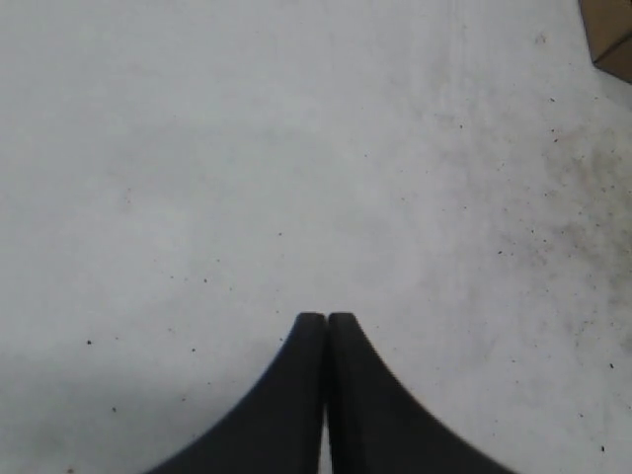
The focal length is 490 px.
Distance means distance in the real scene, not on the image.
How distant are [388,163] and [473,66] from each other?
4.02 inches

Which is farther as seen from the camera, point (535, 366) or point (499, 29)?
point (499, 29)

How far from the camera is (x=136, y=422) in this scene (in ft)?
0.457

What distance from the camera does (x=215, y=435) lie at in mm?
69

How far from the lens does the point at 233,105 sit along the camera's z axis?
0.664 ft

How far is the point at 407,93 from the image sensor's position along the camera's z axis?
9.78 inches

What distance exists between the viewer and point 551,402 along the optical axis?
0.648 ft

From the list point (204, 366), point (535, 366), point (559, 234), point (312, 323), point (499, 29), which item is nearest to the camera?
point (312, 323)

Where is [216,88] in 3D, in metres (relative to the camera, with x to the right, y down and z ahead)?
(-0.042, -0.053, 0.203)

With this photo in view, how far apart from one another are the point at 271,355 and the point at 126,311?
0.157 ft

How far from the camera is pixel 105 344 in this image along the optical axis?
145 millimetres

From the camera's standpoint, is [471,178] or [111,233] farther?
[471,178]

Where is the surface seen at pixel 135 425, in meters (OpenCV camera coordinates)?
(-0.051, 0.059, 0.139)

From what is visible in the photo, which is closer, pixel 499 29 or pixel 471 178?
pixel 471 178

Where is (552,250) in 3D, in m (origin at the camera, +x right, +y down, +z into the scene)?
(0.114, 0.017, 0.237)

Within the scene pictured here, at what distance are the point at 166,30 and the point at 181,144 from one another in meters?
0.057

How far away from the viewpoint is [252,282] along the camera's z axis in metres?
0.171

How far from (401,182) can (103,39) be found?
13.6 centimetres

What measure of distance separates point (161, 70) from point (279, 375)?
5.91 inches

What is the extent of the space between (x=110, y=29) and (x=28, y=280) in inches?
4.18

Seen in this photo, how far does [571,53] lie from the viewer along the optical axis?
1.079 feet

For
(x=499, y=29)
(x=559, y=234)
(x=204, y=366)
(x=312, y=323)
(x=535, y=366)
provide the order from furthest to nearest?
1. (x=499, y=29)
2. (x=559, y=234)
3. (x=535, y=366)
4. (x=204, y=366)
5. (x=312, y=323)

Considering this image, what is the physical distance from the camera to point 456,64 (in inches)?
10.84
